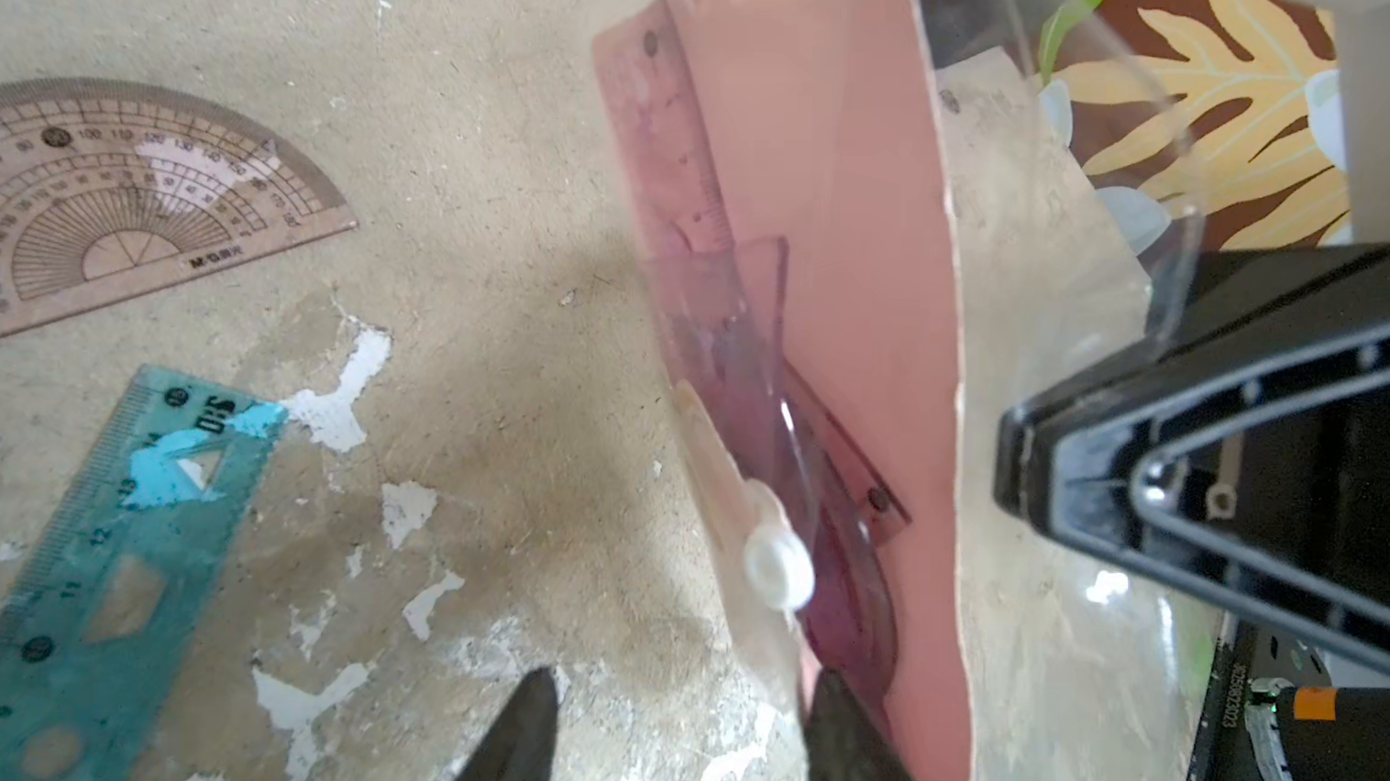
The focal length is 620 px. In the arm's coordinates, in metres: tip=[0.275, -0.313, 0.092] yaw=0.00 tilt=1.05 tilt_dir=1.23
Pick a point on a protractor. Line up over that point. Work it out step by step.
Protractor: pixel (49, 197)
Where the gripper would land: (532, 708)
Error right in the picture ≈ -0.128 m
Error up in the picture ≈ 0.097 m
Picture right, in the arm's axes = (cos(yaw), sin(yaw)) = (cos(0.00), sin(0.00)) = (1.000, 0.000)
Picture up, in the arm's axes = (-sin(yaw), cos(yaw)) = (0.000, 1.000)
Move = error right × picture right + error up × picture up = -0.128 × (1.000, 0.000) + 0.097 × (0.000, 1.000) = (-0.128, 0.097) m
Target = tip + move = (0.275, -0.313) + (-0.128, 0.097) = (0.147, -0.216) m
Distance to move = √((-0.128)² + 0.097²) = 0.161 m
Already lined up (within 0.02 m)? 0.161 ≥ 0.02, so no
